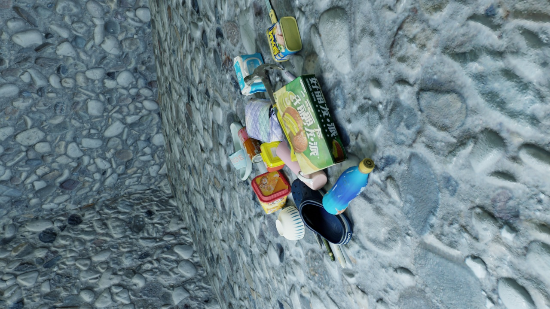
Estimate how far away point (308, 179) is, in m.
1.113
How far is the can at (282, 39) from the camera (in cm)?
108.4
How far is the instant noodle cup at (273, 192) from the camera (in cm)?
136.6
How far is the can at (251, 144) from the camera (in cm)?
148.9
